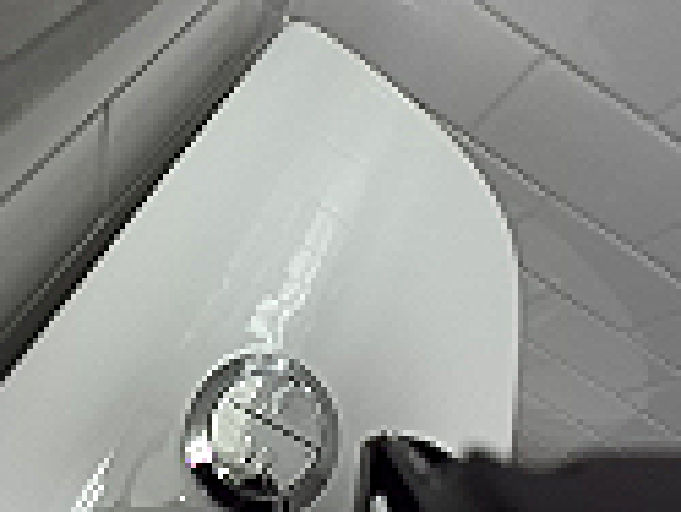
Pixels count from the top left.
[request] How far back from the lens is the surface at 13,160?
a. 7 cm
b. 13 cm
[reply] b.
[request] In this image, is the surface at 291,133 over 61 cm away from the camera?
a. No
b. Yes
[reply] a.
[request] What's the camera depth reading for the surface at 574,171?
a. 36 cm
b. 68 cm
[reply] a.
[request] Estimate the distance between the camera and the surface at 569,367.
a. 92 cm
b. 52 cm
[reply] b.
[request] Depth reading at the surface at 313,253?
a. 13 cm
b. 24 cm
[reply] b.
